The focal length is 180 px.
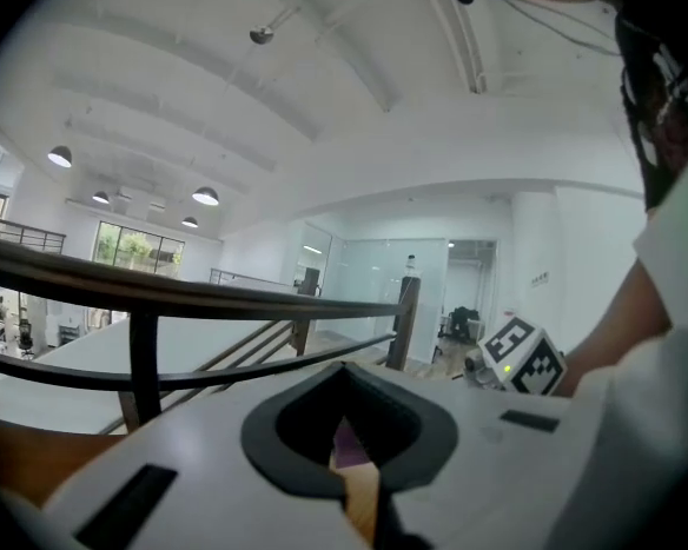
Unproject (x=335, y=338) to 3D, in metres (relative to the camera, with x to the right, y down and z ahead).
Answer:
(-0.185, 1.366, 3.682)

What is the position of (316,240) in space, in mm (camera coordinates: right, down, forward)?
(-625, -778, 3965)

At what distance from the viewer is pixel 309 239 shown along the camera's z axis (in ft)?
12.558

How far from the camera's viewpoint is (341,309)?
0.691 metres

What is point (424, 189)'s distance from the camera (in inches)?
63.95

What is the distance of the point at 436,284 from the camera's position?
3.174 metres

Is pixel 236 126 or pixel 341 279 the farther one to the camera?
pixel 341 279

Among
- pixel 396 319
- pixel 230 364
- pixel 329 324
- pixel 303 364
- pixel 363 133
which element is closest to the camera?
pixel 303 364

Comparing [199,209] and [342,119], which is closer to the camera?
[342,119]

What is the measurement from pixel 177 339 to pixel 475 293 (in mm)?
5996

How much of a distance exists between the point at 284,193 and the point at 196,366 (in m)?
3.002

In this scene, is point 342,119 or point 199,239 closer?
point 342,119

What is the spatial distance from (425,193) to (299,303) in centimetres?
181.6

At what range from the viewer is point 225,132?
2402 mm

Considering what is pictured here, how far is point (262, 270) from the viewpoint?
337.6 centimetres

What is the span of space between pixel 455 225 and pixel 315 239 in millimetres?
2919

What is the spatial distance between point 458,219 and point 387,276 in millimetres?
1828

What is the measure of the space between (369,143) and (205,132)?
3.018m

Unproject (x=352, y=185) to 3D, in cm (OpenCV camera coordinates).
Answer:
(11.6, -112.9, 210.9)

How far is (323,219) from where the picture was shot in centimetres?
390.0

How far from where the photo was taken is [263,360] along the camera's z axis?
190.6cm

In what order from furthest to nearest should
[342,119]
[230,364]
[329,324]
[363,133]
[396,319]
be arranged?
[329,324], [342,119], [363,133], [230,364], [396,319]

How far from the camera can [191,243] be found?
415.3 centimetres
